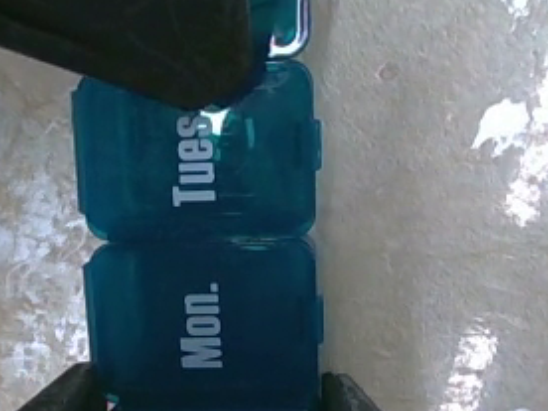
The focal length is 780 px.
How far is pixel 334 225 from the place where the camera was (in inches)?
5.84

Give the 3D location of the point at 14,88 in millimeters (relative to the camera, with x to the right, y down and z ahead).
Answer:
(-50, -22, 150)

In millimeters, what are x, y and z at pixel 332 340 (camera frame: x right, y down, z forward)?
(11, 27, 151)

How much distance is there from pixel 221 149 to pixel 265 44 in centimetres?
1.8

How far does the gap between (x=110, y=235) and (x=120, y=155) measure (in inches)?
0.53

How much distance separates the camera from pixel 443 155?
14.5 centimetres

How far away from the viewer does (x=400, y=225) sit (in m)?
0.147

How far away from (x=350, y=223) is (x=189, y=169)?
0.037m

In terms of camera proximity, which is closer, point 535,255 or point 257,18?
point 257,18

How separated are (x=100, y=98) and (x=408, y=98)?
0.056 m

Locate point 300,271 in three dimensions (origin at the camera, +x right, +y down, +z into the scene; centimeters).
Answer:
(0.4, 1.1, 12.5)

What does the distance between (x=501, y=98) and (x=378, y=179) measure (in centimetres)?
2.7

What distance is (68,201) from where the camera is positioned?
0.497 feet

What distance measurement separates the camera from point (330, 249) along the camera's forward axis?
5.86 inches

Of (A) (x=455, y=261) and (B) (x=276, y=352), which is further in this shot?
(A) (x=455, y=261)

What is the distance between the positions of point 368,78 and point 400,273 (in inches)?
1.46

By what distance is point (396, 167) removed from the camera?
0.480ft

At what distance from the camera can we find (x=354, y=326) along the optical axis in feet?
0.492

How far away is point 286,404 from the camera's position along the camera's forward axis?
5.04 inches

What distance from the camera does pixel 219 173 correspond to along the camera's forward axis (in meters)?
0.125
